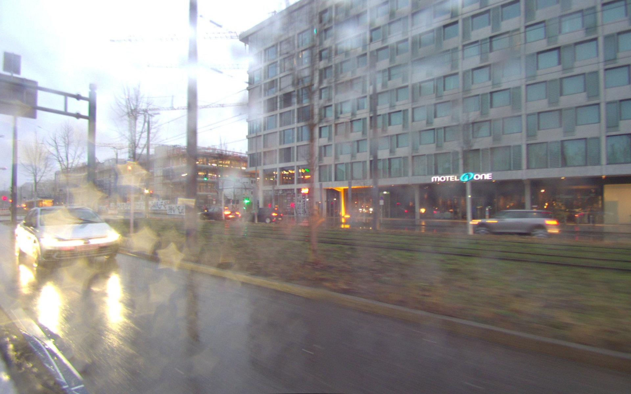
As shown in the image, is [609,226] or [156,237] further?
[609,226]

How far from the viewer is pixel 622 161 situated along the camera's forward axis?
2723 centimetres

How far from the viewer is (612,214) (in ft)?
94.8

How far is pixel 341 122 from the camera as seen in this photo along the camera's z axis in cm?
692

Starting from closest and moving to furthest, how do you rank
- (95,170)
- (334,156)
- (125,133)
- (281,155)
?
(125,133), (95,170), (334,156), (281,155)

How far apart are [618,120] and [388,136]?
20947 mm

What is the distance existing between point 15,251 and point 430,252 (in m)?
12.2

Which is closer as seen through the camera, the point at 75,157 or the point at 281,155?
the point at 75,157

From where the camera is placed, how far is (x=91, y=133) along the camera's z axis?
1672 cm

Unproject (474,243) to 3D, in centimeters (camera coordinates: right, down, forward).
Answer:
(553, 157, 1108)

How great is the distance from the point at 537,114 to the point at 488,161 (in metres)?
5.76

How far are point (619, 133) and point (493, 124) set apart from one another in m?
9.52

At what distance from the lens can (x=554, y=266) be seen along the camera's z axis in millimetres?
6852

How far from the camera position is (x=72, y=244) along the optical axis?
8278 mm

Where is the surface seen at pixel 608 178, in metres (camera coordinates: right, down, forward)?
(26.41, -1.54, 29.08)

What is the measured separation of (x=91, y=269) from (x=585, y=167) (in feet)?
117

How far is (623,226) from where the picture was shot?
2728cm

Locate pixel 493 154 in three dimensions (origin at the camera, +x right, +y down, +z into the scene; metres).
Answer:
(18.68, -4.06, 33.47)

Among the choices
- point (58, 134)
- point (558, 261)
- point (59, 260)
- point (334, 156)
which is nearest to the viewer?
point (558, 261)

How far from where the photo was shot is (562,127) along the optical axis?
29.7m

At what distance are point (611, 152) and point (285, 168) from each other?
41.1 m

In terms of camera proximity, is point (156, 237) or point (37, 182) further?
point (37, 182)

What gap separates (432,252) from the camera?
888cm
